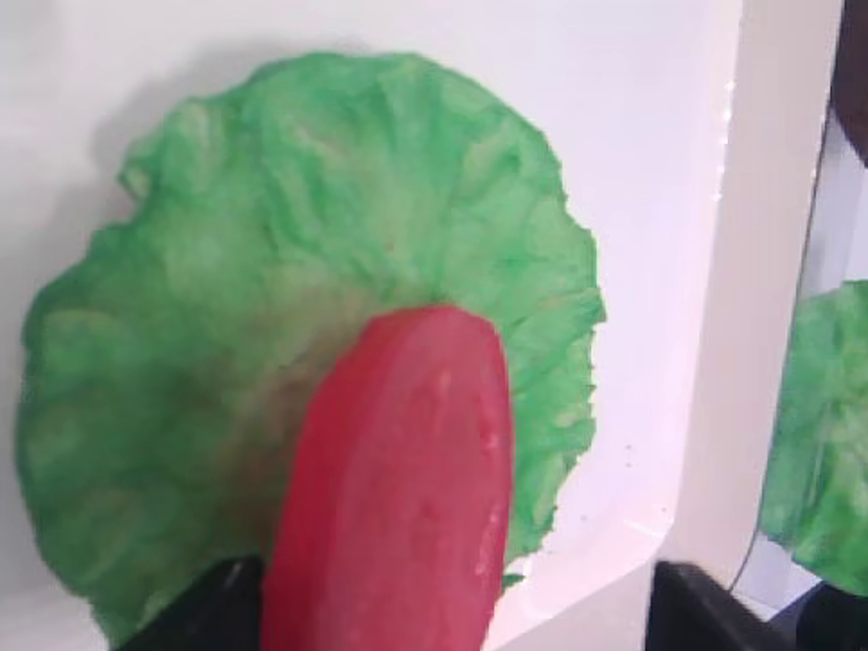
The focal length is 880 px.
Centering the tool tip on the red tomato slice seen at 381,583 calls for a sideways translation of 1.1cm to the left.
